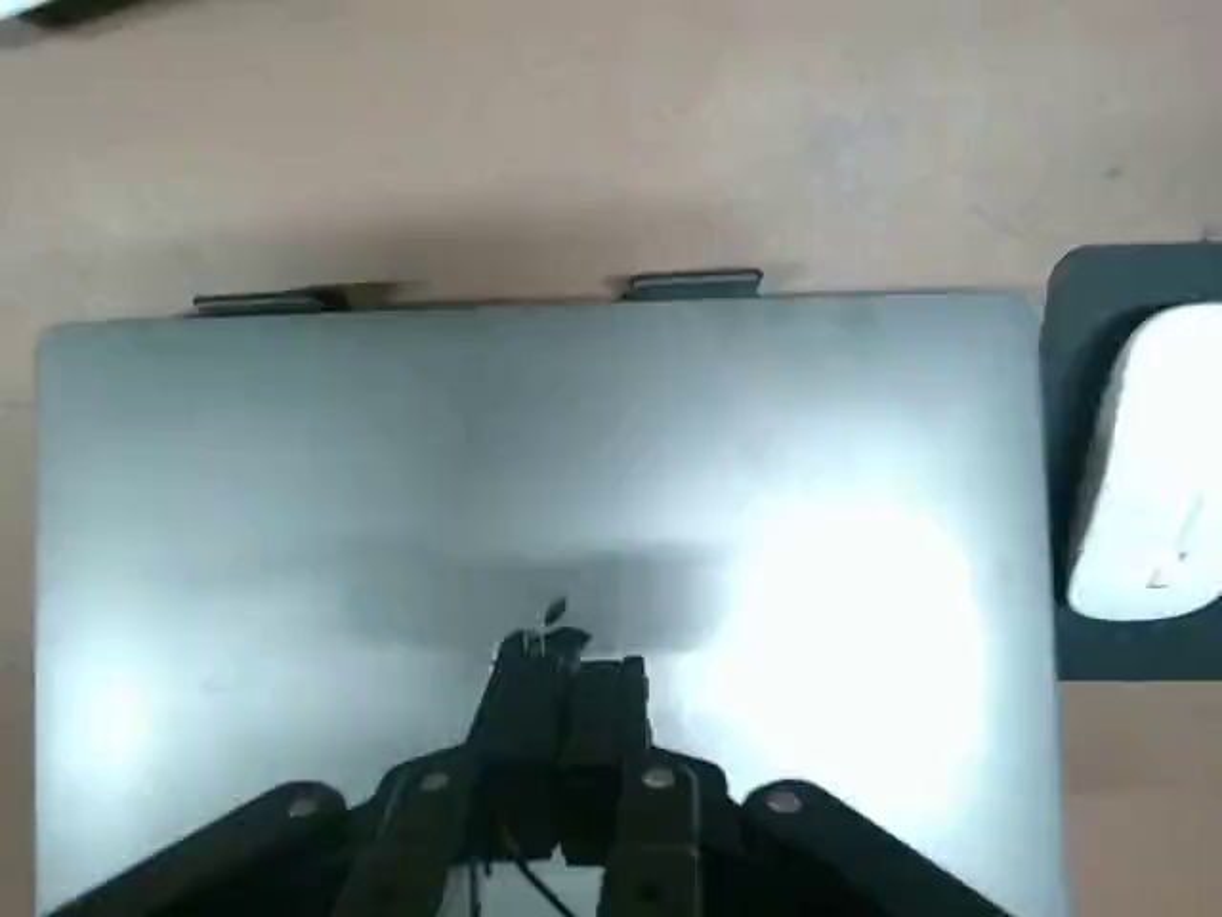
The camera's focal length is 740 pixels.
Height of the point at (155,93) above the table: 0 cm
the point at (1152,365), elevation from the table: 2 cm
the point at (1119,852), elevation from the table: 0 cm
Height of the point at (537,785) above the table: 16 cm
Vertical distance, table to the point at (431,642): 6 cm
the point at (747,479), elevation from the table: 4 cm
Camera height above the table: 25 cm
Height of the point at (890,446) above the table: 4 cm
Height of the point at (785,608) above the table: 6 cm
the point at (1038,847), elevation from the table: 8 cm
